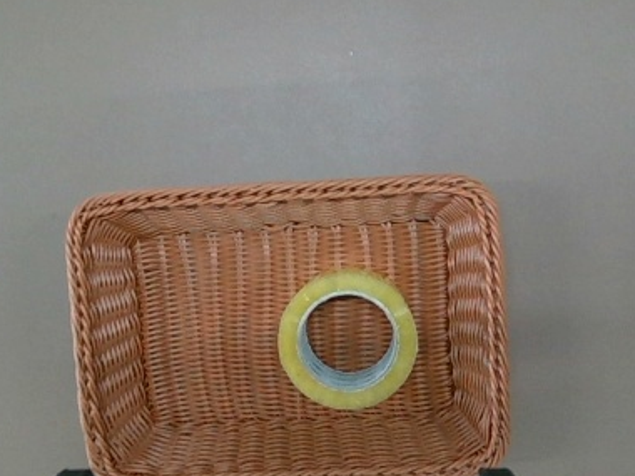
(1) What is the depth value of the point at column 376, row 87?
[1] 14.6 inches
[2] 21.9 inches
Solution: 2
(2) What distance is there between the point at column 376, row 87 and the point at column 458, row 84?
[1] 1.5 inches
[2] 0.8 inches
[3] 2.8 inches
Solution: 3
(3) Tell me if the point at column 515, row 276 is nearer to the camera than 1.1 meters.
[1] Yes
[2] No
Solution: 1
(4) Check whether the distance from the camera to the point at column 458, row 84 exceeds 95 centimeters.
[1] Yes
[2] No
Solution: 2
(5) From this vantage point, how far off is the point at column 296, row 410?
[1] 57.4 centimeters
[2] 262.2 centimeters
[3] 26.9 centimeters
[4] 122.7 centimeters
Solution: 1
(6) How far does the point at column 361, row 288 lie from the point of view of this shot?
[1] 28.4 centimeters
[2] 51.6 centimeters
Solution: 2
